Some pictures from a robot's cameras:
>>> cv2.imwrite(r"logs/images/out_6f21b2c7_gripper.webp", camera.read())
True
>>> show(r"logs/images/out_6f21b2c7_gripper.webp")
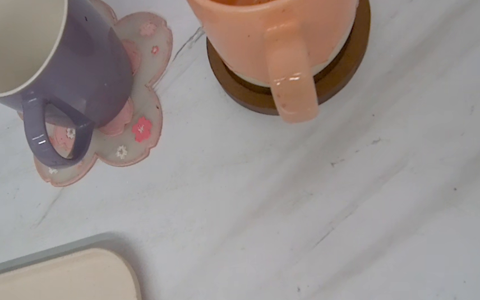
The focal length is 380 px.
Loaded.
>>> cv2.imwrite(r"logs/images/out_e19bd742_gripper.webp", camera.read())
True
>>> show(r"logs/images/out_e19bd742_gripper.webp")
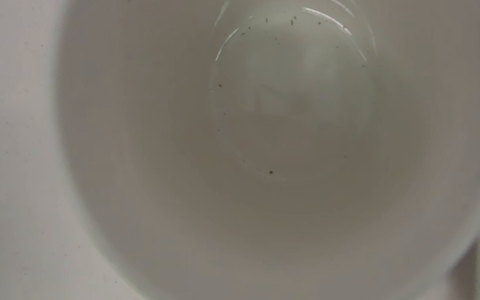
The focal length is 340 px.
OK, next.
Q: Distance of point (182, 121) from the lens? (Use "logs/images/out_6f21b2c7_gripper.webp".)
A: about 0.280 metres
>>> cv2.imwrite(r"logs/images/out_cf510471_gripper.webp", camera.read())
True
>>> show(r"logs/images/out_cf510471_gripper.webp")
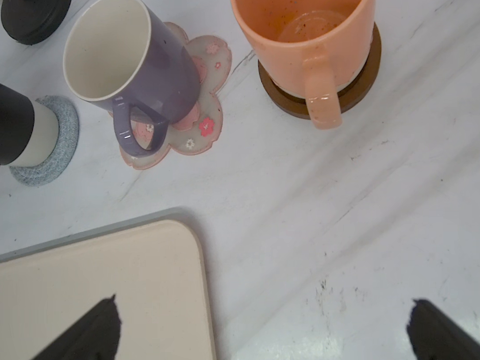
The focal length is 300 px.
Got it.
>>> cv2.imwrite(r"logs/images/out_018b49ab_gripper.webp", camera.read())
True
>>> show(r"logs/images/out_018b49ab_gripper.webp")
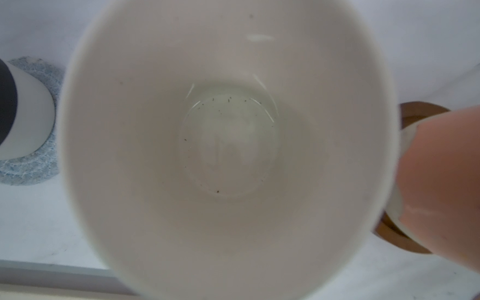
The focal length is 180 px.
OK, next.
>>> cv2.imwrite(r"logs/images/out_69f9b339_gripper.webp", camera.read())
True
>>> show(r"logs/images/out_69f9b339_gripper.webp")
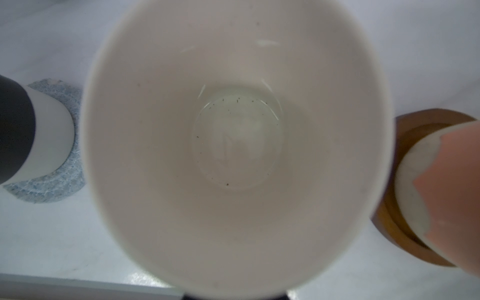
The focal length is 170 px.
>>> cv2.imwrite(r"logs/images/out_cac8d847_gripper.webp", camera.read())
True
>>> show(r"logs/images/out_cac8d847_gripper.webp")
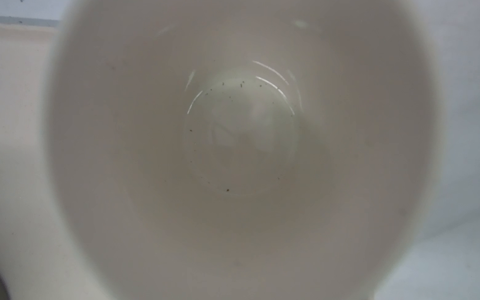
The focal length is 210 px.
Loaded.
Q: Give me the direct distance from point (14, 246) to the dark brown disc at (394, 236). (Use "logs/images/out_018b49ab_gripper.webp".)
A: about 0.312 metres
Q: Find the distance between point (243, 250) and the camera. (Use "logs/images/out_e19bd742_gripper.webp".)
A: about 0.088 metres
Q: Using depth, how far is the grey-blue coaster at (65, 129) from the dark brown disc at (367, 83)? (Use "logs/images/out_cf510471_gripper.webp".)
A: about 0.331 metres
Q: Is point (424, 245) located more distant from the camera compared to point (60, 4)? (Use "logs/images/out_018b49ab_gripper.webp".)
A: no
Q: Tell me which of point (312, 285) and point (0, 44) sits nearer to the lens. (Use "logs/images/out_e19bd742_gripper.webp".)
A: point (312, 285)
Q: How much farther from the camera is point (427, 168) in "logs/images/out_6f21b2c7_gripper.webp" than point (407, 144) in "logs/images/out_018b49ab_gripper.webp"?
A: 0.108 metres
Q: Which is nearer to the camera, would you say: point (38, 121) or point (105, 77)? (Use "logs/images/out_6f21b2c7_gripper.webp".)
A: point (38, 121)
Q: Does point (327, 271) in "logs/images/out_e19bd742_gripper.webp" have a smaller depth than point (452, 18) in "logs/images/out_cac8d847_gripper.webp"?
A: yes
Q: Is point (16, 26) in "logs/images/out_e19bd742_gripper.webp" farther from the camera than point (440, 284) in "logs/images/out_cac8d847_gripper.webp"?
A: yes
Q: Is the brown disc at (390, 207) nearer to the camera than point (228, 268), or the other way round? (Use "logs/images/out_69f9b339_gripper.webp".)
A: point (228, 268)
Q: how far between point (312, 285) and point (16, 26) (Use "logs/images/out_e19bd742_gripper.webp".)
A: about 0.169 metres
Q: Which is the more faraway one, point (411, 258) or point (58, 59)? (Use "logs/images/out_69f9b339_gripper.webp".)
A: point (58, 59)
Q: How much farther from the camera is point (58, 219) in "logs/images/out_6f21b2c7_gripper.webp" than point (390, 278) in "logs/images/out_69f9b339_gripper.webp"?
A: 0.152 metres
